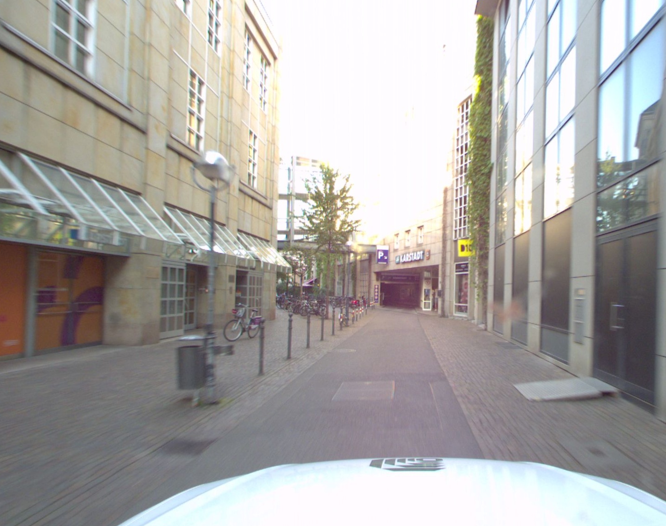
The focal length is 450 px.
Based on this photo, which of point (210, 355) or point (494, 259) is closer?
point (210, 355)

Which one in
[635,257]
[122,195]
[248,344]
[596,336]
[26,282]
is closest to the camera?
[635,257]

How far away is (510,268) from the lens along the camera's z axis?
1288cm

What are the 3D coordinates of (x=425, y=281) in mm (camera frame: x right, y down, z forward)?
(7195, 1431, 32981)

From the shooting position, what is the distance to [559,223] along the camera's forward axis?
8.52m

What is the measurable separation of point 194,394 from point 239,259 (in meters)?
9.20

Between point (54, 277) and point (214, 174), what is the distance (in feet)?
21.0

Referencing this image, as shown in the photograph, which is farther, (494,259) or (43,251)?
(494,259)

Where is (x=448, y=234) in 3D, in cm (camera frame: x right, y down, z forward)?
(716, -171, 2658)

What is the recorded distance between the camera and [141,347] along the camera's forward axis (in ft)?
39.8

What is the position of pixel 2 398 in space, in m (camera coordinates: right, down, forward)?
(-4.44, 1.86, 6.82)

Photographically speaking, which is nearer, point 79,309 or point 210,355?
point 210,355

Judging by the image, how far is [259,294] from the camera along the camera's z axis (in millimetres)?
22145

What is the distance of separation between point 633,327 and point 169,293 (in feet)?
40.8

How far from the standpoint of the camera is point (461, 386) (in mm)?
6922

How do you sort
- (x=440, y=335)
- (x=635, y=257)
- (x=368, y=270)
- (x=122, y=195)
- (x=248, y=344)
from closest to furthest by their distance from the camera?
(x=635, y=257)
(x=122, y=195)
(x=248, y=344)
(x=440, y=335)
(x=368, y=270)

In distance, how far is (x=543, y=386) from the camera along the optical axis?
6435 mm

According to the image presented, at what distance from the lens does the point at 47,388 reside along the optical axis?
746 cm

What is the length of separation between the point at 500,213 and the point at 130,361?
1347 centimetres

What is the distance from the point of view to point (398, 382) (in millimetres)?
7494

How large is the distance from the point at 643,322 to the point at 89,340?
12114 millimetres

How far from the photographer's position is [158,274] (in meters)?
12.9

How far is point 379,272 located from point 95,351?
3156 cm
